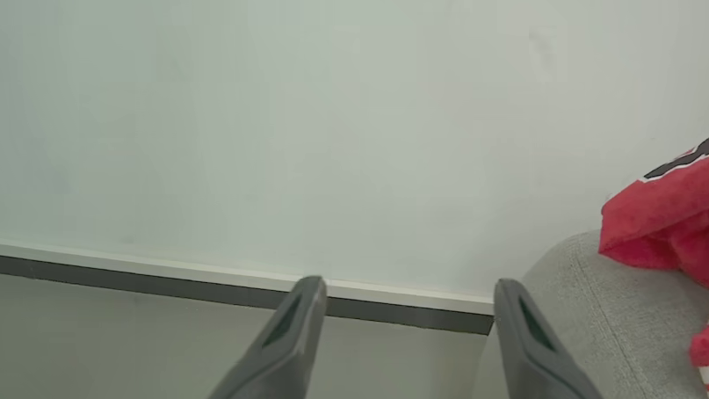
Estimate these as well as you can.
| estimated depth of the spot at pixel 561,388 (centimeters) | 6.9 |
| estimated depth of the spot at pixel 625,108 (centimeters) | 48.6 |
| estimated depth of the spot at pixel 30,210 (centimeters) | 72.0 |
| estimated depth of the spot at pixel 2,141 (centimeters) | 67.6 |
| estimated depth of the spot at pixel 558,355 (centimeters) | 7.7 |
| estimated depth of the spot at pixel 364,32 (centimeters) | 51.8 |
